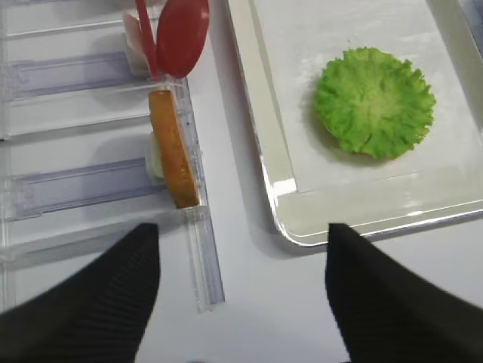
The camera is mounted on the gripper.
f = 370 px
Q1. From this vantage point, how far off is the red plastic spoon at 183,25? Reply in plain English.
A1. The z-distance from the camera to the red plastic spoon at 183,25 is 33 centimeters.

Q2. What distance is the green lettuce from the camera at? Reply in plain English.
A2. The green lettuce sits 37 centimeters from the camera.

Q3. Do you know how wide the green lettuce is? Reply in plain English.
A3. The physical width of the green lettuce comes out to 11 centimeters.

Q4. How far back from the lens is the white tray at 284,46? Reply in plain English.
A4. The camera sees the white tray at 284,46 at a depth of 40 centimeters.

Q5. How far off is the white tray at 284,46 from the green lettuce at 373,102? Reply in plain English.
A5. The Euclidean distance from the green lettuce at 373,102 to the white tray at 284,46 measures 11 centimeters.

